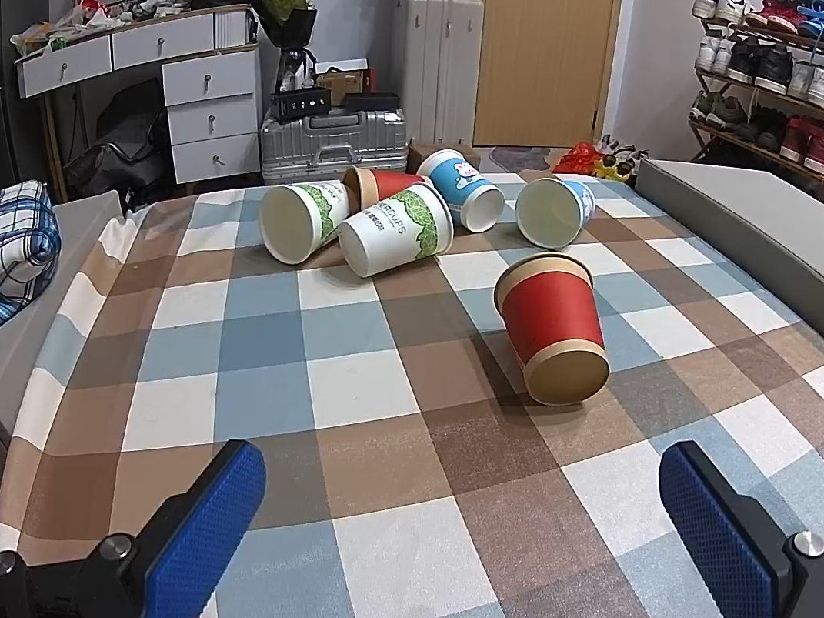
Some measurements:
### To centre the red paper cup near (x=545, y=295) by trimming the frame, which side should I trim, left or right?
left

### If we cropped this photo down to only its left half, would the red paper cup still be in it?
no

